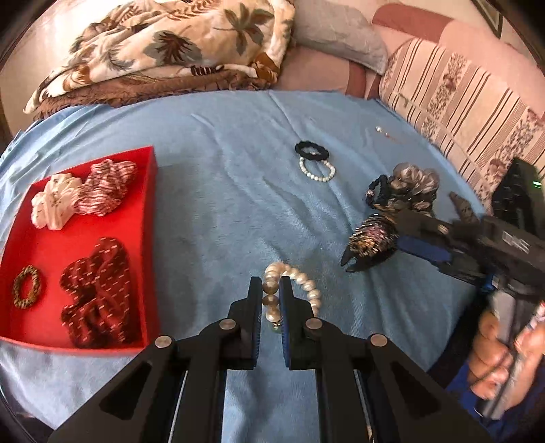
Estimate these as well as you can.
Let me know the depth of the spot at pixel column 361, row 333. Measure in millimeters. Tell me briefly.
The camera is 160mm from the spot at pixel column 361, row 333.
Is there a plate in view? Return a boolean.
false
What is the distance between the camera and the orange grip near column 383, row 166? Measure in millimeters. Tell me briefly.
I don't see an orange grip.
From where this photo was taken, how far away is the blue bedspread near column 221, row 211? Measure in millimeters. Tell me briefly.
Its depth is about 222mm.
